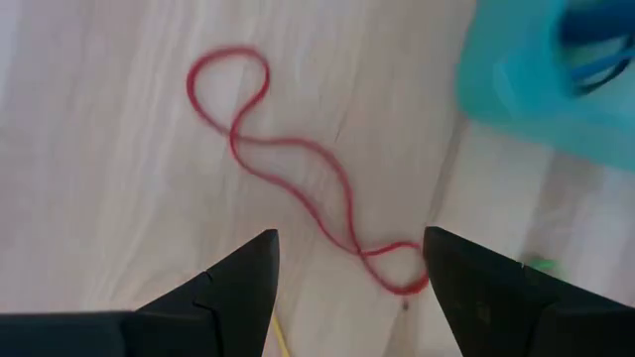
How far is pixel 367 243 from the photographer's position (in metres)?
0.143

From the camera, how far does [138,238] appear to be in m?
0.139

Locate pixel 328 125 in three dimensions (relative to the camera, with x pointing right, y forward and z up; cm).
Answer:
(0.4, 13.8, 2.4)

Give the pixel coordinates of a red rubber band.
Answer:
[288, 168]

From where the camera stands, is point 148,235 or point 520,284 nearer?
point 520,284

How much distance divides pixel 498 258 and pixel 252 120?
0.103 metres

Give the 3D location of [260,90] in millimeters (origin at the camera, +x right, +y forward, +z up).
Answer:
(-25, 135, 38)

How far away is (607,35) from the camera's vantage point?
110 millimetres

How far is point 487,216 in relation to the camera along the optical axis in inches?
5.68

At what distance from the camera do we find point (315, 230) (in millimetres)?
141

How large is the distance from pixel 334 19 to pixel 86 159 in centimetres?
12.0

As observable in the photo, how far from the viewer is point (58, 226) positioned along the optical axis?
137 mm

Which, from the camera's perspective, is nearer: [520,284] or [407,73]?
[520,284]

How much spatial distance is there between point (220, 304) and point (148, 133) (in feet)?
0.333

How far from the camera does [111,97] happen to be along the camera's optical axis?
0.133 metres

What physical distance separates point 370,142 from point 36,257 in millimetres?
153

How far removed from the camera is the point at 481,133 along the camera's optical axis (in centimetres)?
14.0
